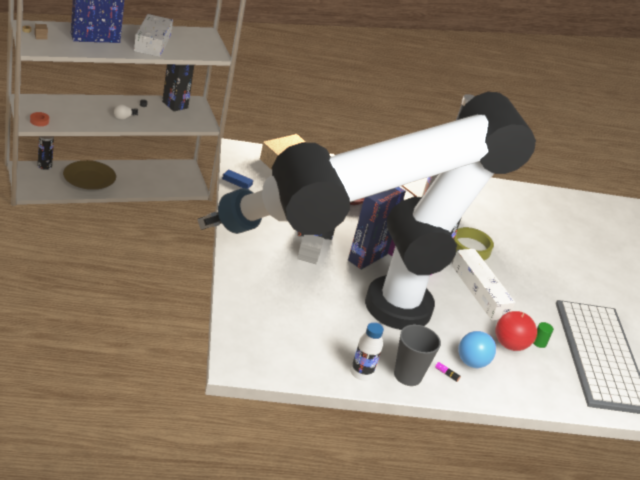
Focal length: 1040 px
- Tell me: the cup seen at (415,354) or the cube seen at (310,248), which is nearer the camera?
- The cup.
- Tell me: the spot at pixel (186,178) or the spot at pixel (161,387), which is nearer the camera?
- The spot at pixel (161,387).
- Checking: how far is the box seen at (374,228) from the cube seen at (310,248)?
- 0.14 meters.
